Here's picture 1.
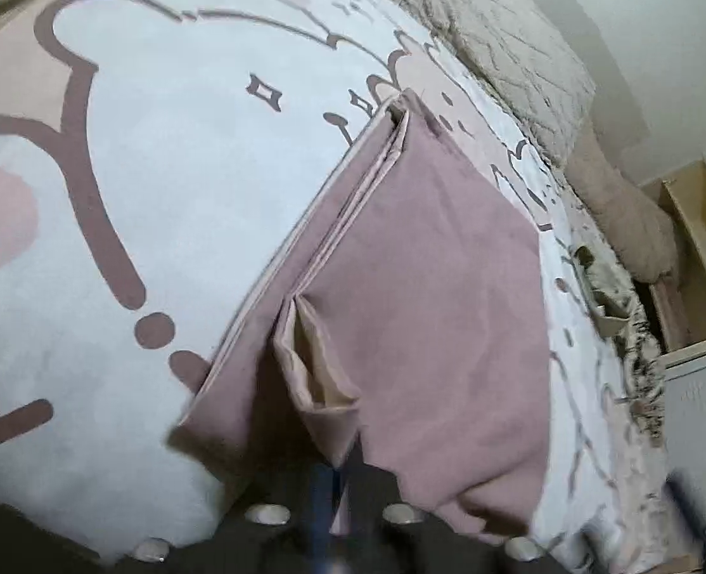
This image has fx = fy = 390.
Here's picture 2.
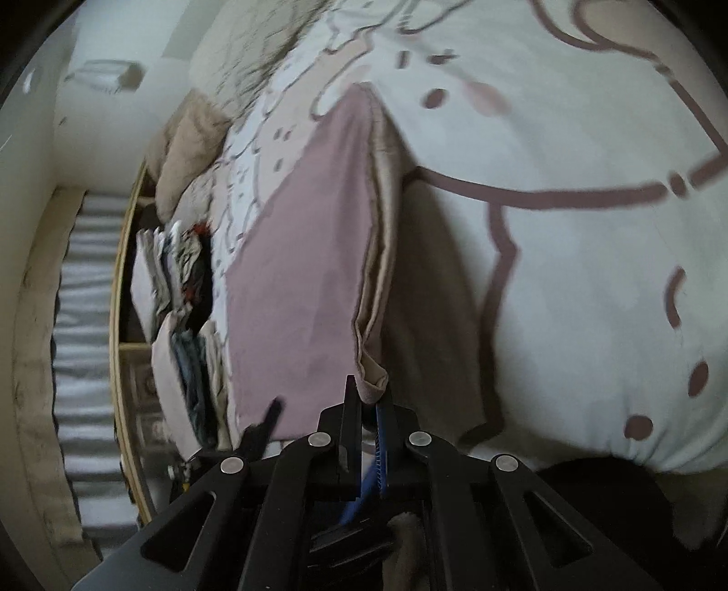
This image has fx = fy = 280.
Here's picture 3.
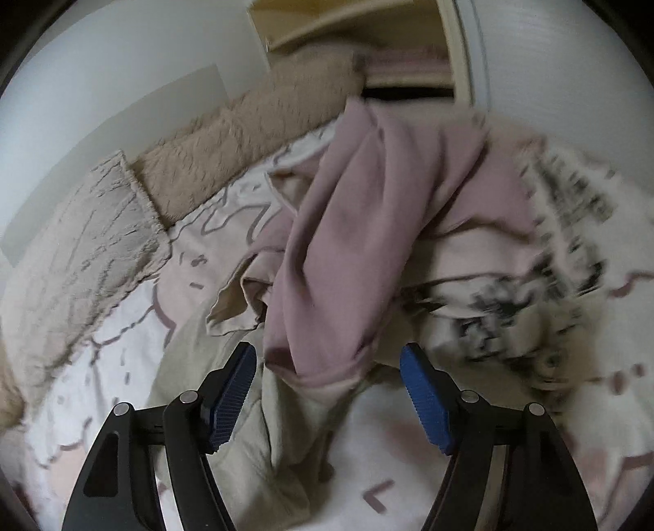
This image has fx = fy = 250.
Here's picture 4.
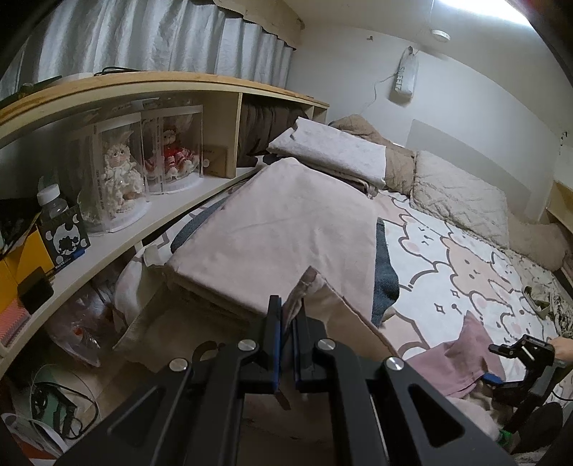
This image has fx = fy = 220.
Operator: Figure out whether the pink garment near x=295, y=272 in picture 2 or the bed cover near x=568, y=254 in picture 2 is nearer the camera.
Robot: The bed cover, I think.
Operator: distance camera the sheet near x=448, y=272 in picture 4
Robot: It's about 48.2 cm away.
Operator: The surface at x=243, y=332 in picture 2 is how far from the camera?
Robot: I'd say 41.9 cm.
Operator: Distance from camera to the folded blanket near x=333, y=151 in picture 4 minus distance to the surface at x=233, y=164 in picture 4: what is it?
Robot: I'd say -8.2 cm.
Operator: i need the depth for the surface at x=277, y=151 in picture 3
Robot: Looks like 57.6 cm.
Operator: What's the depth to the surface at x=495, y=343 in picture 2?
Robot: Its depth is about 14.7 cm.
